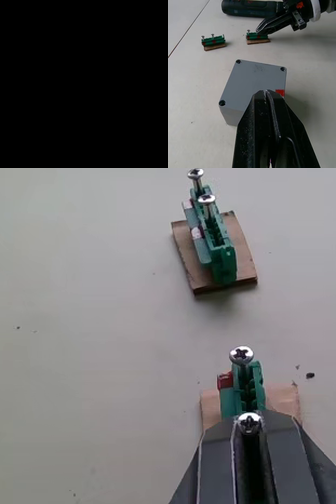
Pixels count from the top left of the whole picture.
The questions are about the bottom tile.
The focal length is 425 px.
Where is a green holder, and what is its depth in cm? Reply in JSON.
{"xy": [243, 388], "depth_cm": 10.7}
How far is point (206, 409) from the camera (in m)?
0.125
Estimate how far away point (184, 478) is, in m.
0.078
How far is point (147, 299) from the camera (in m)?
0.154
